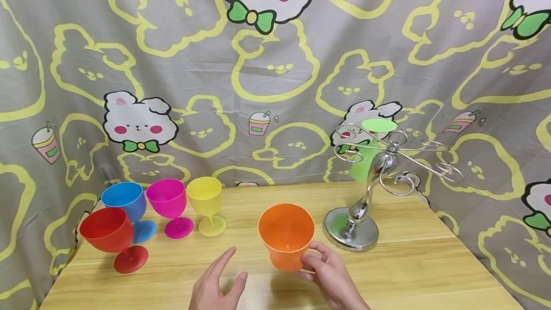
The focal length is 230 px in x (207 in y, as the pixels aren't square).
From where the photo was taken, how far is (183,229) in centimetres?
61.1

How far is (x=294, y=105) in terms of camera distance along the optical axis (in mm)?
610

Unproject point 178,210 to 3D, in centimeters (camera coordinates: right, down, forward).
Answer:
(-24.6, 15.7, 57.2)

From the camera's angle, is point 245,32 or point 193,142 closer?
point 245,32

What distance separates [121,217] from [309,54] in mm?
554

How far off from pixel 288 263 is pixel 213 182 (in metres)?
0.25

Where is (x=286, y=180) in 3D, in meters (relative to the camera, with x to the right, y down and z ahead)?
(0.036, 0.096, 0.780)

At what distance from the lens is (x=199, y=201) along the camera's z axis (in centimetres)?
52.5

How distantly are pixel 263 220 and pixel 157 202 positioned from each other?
0.31 meters

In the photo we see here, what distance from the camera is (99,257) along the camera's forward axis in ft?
1.73

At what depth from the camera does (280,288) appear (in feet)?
1.65

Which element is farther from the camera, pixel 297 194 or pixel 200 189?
pixel 297 194

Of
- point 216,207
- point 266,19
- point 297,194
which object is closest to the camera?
point 266,19

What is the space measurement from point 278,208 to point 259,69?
368 mm

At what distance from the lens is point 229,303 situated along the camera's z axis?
1.138 feet

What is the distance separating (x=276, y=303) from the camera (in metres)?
0.48

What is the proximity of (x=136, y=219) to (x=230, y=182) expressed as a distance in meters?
0.30

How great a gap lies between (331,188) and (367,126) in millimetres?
307

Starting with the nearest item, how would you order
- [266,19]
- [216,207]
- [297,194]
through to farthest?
[266,19], [216,207], [297,194]

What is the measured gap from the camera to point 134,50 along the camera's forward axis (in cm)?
48.4

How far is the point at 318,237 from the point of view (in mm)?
627

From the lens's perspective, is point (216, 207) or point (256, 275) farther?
point (216, 207)

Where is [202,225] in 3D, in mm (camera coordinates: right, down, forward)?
(-200, 215, 625)
